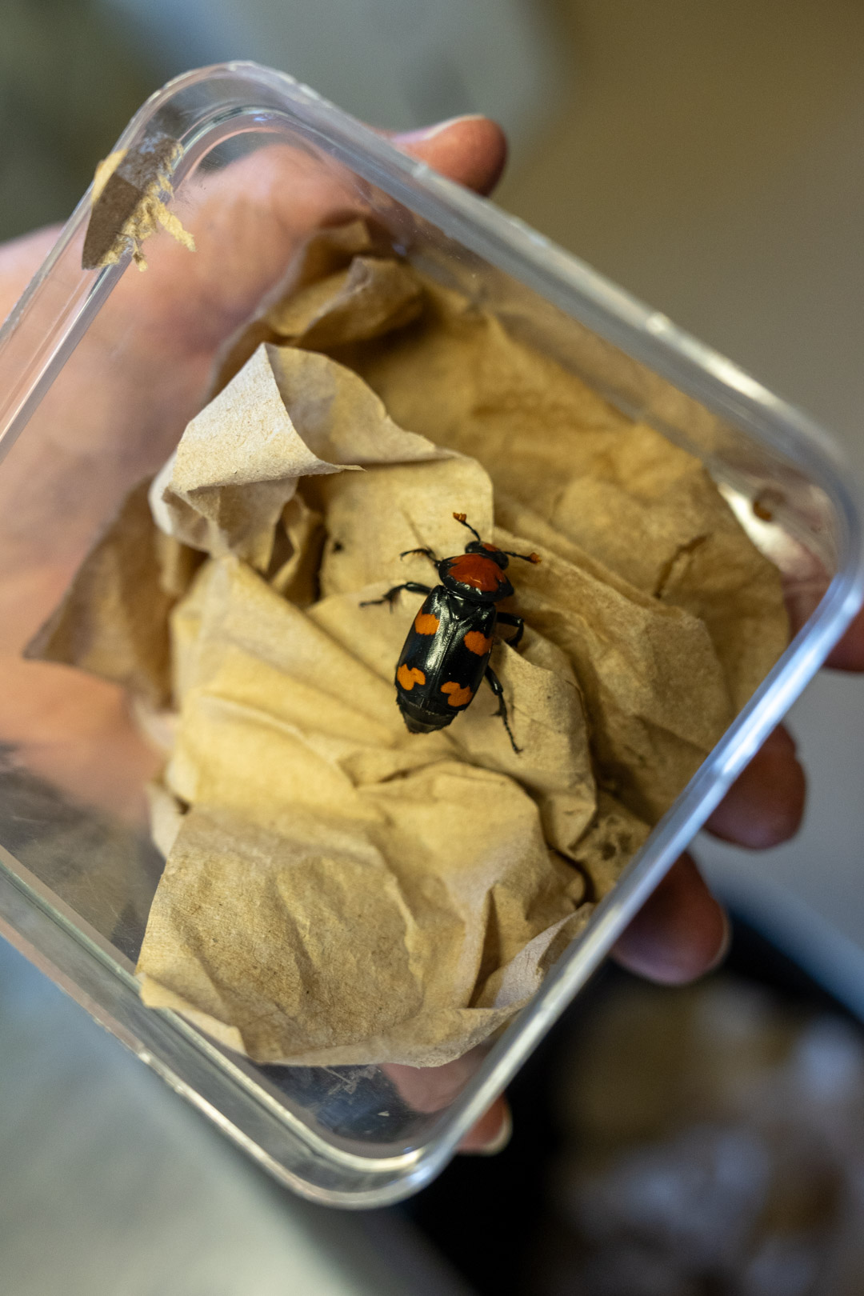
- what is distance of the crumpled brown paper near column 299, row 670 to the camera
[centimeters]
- 18.4 centimeters
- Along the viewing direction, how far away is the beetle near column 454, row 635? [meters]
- 0.166 meters
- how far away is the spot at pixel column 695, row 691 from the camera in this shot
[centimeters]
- 18.0 centimeters
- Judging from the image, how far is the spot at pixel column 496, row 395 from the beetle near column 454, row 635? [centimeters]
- 5.6 centimeters
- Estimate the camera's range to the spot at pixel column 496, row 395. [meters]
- 0.202 meters
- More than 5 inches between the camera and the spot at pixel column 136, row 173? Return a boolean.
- true
